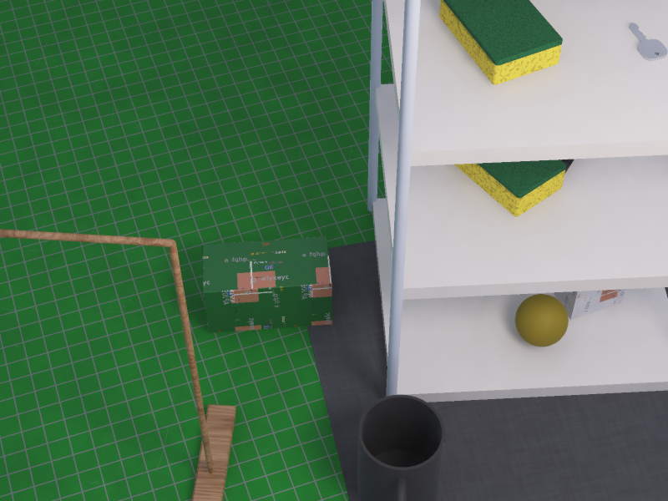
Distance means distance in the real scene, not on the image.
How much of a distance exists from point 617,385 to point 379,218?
1.114 feet

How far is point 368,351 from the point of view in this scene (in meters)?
1.37

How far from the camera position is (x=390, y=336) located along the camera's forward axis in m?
1.22

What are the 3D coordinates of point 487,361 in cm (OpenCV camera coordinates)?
(16.5, 11.9, 133.7)

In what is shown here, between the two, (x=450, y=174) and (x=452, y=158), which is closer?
(x=452, y=158)

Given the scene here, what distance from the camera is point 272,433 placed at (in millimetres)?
1305

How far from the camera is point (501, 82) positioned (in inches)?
42.01

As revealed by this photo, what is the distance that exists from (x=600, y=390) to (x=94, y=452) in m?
0.54

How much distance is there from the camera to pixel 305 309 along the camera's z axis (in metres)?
1.36

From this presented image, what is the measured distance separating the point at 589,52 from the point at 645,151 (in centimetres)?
11.5

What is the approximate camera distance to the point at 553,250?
3.916 ft

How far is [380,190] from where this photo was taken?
1518 mm

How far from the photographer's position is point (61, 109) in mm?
1610

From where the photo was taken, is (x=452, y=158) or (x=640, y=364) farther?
(x=640, y=364)

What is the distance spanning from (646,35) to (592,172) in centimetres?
18.7

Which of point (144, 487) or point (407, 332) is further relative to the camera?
point (407, 332)

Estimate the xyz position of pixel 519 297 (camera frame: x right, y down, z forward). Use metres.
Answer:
(0.208, 0.053, 1.390)
